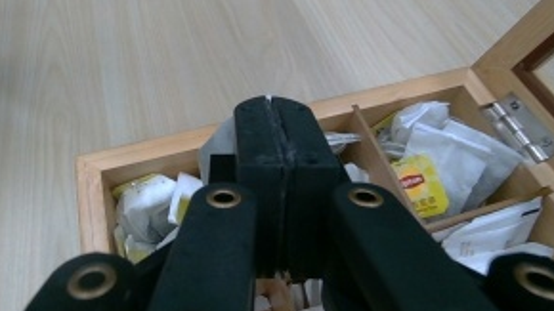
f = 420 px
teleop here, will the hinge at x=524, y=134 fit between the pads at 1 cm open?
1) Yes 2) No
2
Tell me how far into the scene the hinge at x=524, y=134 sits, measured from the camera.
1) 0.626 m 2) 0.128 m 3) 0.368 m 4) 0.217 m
4
